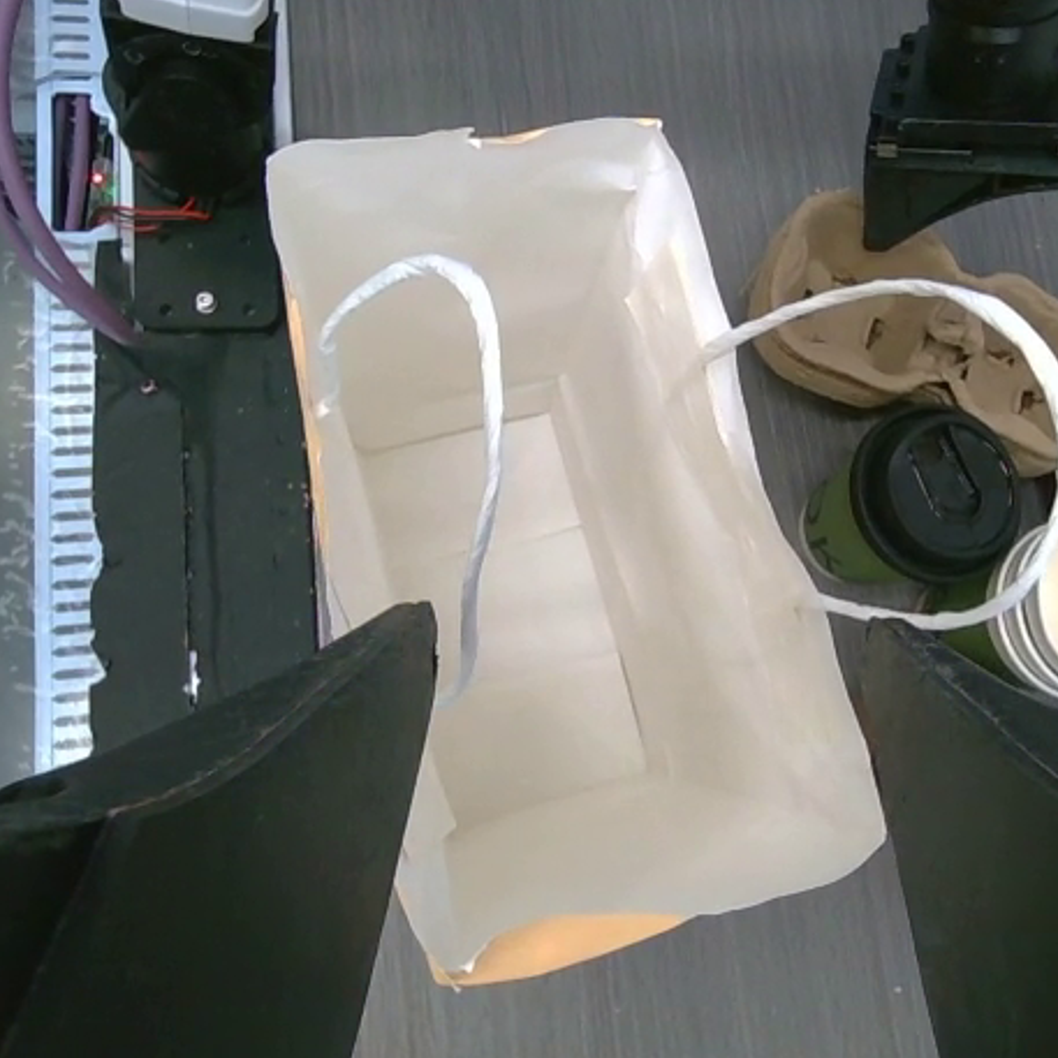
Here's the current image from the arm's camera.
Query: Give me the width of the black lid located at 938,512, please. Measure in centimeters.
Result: I'd say 8.0 centimeters.
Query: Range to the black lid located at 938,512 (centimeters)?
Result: Looks like 42.6 centimeters.
